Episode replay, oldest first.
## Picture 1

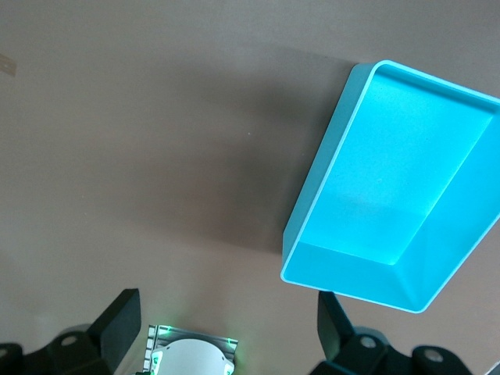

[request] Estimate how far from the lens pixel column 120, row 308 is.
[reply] 12.8 centimetres
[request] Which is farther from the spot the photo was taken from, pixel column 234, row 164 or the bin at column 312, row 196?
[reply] Pixel column 234, row 164
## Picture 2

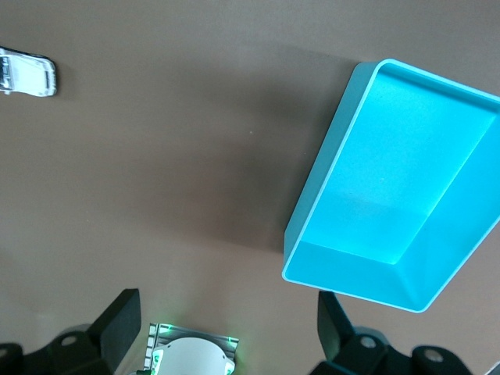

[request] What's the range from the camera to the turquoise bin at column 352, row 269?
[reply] 50.7 centimetres
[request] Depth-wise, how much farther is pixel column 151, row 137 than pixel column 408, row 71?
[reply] 13.8 centimetres
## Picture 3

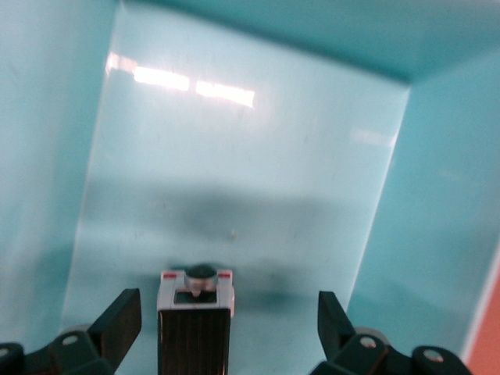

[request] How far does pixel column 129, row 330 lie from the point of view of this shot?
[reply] 13.7 centimetres
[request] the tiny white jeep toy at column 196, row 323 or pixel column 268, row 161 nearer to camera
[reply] The tiny white jeep toy at column 196, row 323
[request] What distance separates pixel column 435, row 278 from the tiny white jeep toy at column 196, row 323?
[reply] 14.5 centimetres
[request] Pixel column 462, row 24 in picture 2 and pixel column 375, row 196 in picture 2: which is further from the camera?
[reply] Pixel column 375, row 196 in picture 2
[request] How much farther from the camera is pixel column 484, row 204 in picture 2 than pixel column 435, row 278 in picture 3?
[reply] 23.3 centimetres
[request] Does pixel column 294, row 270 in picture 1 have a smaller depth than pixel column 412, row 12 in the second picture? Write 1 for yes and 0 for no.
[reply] 0
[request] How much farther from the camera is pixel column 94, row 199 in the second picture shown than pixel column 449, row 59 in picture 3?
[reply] 32.2 centimetres
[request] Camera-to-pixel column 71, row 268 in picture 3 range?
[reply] 21.4 centimetres
